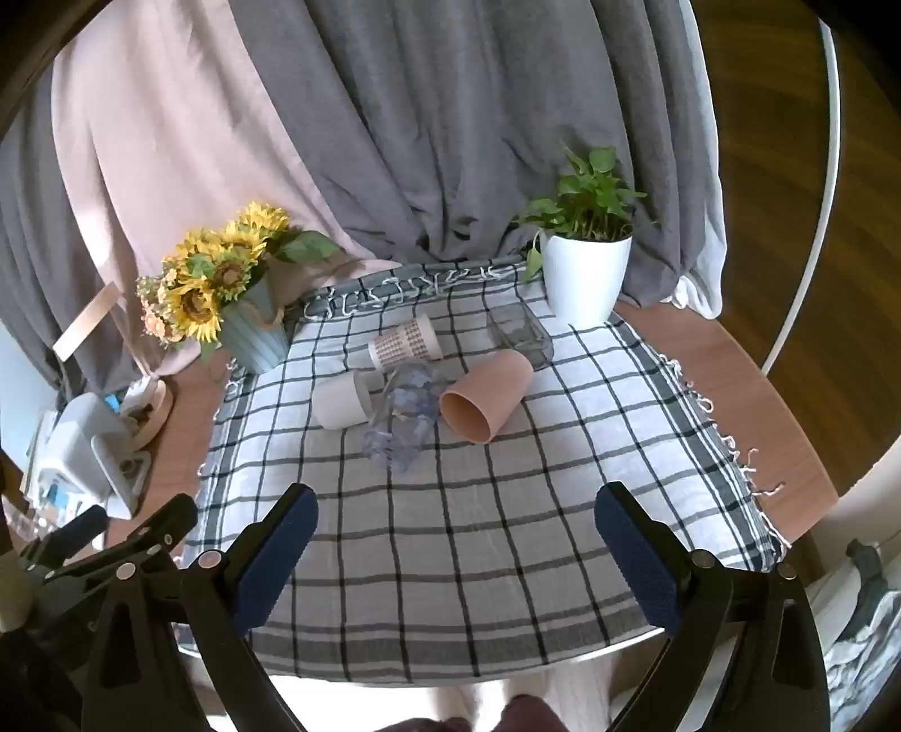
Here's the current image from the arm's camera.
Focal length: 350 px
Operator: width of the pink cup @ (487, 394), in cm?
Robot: 6.8 centimeters
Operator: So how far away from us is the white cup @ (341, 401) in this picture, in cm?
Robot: 40.5 centimeters
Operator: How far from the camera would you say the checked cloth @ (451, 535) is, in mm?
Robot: 329 millimeters
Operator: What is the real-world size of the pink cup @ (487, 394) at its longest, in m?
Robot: 0.122 meters
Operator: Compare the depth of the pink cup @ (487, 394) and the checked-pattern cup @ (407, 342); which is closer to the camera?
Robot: the pink cup
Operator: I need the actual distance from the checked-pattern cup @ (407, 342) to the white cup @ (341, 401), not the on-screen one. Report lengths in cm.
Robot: 12.3 centimeters
